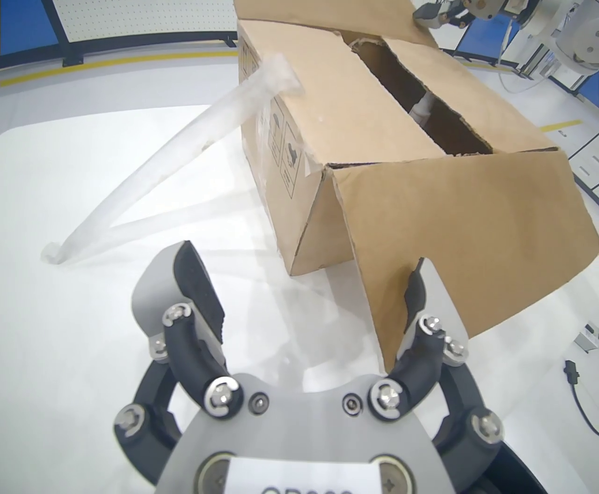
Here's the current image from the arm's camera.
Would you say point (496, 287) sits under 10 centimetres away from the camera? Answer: no
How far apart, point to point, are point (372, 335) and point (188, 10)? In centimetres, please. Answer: about 244.4 centimetres
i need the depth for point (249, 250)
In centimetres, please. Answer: about 26.8 centimetres
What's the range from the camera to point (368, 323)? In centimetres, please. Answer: about 24.7 centimetres
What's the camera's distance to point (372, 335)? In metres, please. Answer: about 0.241 metres
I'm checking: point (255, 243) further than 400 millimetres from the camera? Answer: no
